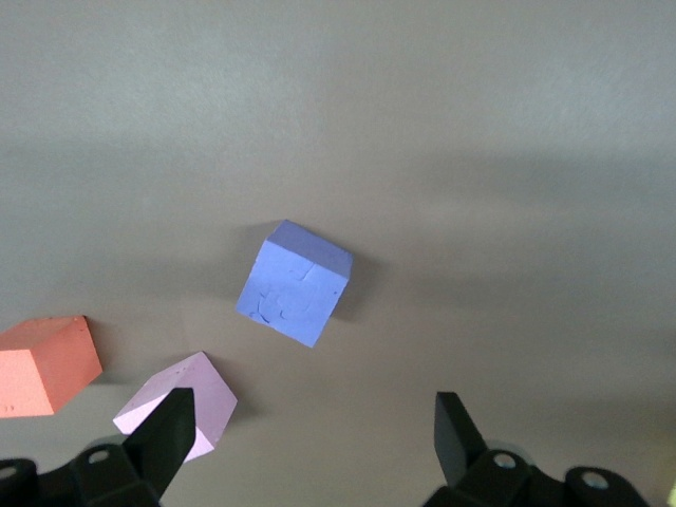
Vertical direction of the loose purple cube at column 294, row 283 from the pale pink cube at column 210, row 397 in the frame: up
In image terms, the vertical direction the loose purple cube at column 294, row 283 must move to reach the loose orange cube at column 48, row 364 is down.
Horizontal direction the loose orange cube at column 48, row 364 must be moved in the image to align with the gripper: right.
To reach the loose orange cube at column 48, row 364, the loose purple cube at column 294, row 283 would have to move horizontally in the image, toward the left.
Horizontally in the image, the pale pink cube at column 210, row 397 is, relative to the loose orange cube at column 48, row 364, to the right.
